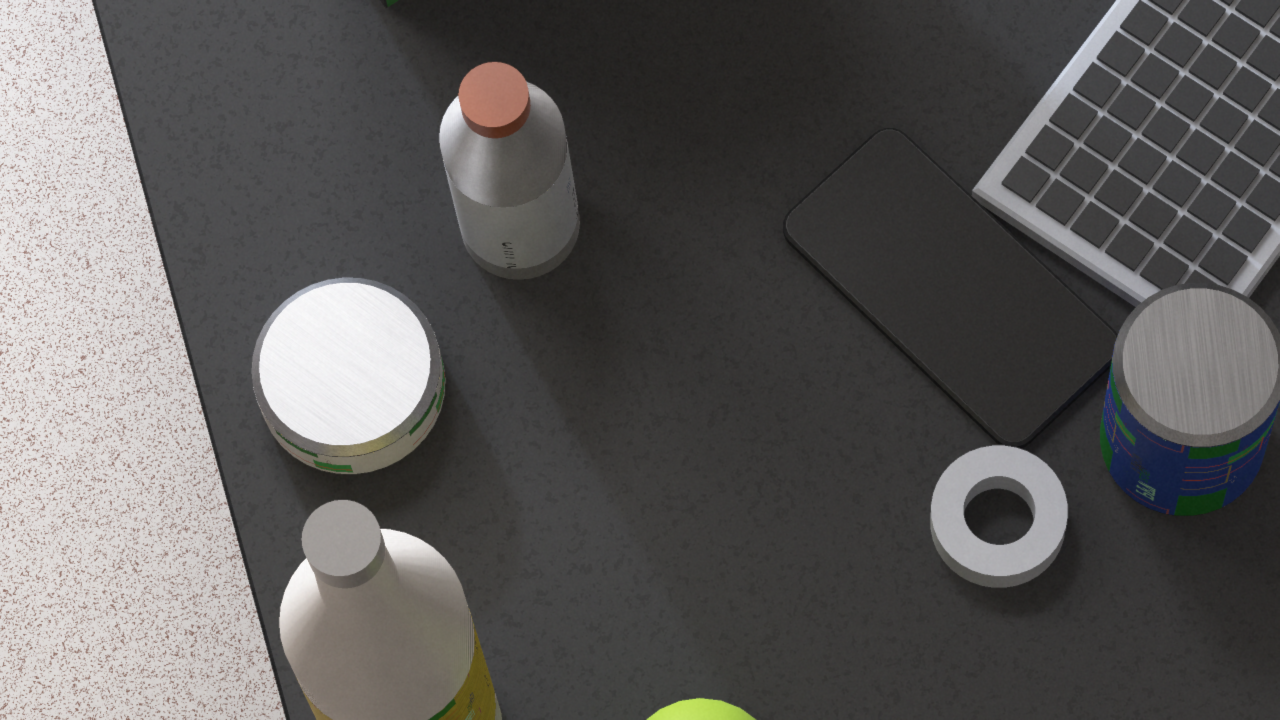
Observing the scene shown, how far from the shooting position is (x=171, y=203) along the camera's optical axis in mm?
2002

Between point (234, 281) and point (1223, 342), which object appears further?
point (234, 281)

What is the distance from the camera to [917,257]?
196.7cm

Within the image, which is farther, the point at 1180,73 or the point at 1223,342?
the point at 1180,73

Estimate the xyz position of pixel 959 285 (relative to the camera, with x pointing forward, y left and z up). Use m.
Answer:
(1.962, -0.145, 0.034)

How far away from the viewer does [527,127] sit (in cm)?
185.9

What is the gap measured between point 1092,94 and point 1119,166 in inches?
1.44

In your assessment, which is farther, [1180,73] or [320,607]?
[1180,73]

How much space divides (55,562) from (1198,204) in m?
0.974

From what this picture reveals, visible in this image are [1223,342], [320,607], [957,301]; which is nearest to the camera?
[320,607]

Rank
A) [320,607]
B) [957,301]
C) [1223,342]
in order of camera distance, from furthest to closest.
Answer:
[957,301] > [1223,342] > [320,607]

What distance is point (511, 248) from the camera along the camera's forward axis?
1.942m

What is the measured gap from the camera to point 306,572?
1722 mm

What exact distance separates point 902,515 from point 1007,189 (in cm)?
15.9

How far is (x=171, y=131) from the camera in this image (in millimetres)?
2013

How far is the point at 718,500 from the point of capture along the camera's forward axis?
6.374 feet

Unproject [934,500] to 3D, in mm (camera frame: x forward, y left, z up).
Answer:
(1918, -131, -62)

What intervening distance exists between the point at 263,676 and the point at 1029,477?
0.854 meters

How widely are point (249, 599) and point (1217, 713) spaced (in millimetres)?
919

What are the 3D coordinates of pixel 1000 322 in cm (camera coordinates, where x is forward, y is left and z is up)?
(195.5, -16.3, 1.7)

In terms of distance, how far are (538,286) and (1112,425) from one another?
278 millimetres

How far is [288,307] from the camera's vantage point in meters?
1.945

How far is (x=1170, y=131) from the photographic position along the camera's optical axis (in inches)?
77.63
